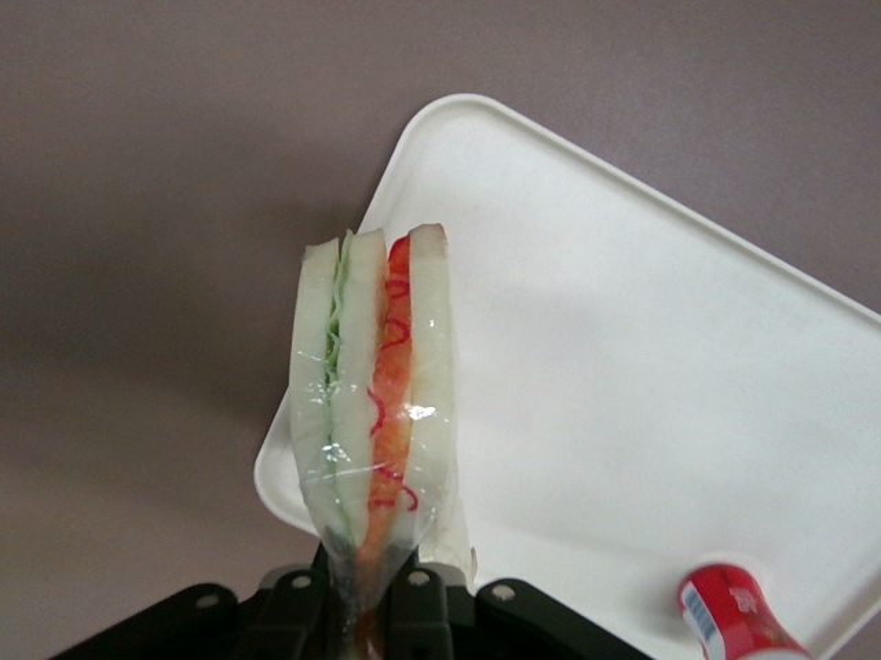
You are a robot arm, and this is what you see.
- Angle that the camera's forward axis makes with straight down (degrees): 17
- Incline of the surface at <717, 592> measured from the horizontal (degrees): 89
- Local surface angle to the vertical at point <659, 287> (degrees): 90
